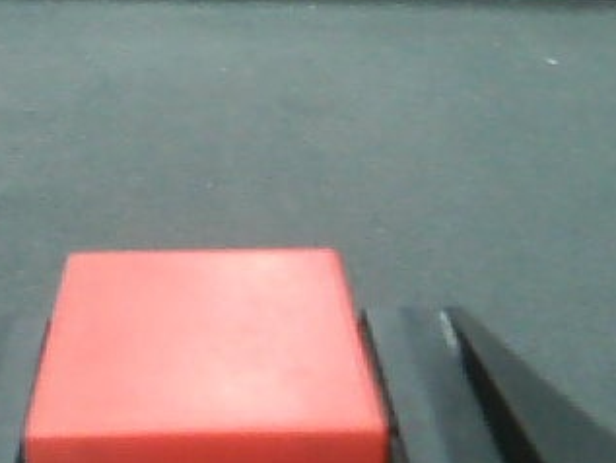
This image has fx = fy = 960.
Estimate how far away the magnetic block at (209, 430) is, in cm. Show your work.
Actual span ≈ 3.2 cm
Edges: (28, 430), (385, 430)
Apparent span = 385 - 28 = 357 px
Depth = focal length × actual span / apparent span = 960 × 3.2 / 357 = 8.6 cm
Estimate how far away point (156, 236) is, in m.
0.558
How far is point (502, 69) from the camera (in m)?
0.767
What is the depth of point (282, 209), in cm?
58.2
